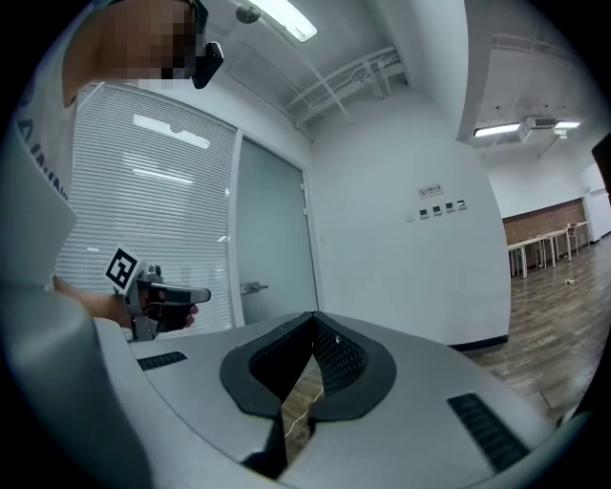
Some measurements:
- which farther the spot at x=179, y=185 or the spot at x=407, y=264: The spot at x=407, y=264
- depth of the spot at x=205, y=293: 0.209 metres
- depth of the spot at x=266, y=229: 1.196 metres
